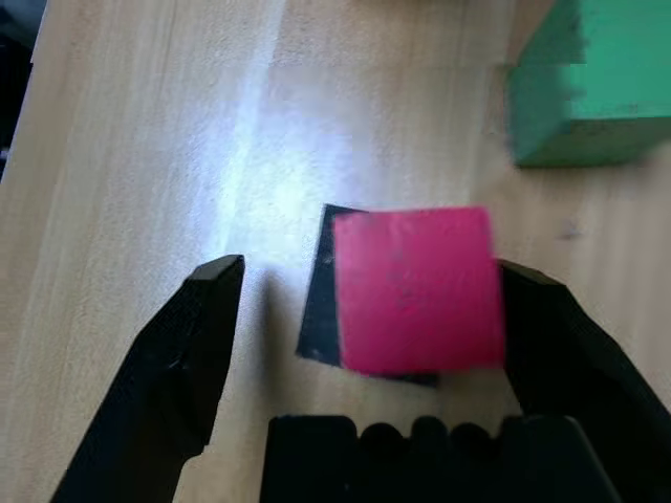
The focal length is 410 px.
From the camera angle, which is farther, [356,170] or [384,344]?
[356,170]

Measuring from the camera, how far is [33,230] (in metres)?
0.152

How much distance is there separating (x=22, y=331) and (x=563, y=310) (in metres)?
0.173

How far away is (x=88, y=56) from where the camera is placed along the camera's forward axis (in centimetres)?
15.9

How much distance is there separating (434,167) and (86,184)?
0.417 ft

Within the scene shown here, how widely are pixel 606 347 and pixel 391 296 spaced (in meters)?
0.046

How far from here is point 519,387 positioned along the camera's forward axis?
0.346 ft

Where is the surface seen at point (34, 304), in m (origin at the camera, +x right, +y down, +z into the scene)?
(-0.107, 0.019, 0.149)

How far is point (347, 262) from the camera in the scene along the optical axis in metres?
0.106

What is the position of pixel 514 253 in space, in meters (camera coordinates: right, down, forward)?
(0.062, 0.001, 0.138)

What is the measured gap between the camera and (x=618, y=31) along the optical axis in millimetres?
104

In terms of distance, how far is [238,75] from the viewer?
15.3cm

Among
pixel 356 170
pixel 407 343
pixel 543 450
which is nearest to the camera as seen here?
pixel 543 450

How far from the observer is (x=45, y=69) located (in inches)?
6.31

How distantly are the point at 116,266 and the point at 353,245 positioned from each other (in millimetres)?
93

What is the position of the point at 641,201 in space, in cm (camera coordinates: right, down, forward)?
(10.4, -1.7, 13.7)

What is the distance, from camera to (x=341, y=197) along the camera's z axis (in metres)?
0.145

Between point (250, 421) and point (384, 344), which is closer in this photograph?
point (384, 344)

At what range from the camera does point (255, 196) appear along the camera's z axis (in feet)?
0.484

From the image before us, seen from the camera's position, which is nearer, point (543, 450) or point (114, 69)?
point (543, 450)

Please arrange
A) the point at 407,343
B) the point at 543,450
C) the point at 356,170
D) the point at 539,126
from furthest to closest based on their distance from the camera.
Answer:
the point at 356,170 → the point at 539,126 → the point at 407,343 → the point at 543,450

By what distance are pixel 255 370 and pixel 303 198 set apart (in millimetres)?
61

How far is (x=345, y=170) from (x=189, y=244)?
61mm
